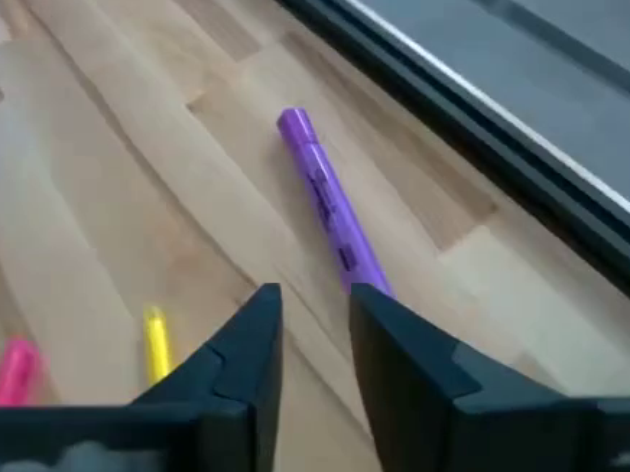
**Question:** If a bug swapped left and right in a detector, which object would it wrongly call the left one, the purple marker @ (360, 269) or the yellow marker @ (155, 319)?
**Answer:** The purple marker.

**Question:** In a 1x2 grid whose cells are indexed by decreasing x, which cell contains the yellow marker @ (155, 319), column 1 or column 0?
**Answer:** Column 1.

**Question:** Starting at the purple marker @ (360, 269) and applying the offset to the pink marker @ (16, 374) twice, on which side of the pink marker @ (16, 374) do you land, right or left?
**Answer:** Left.

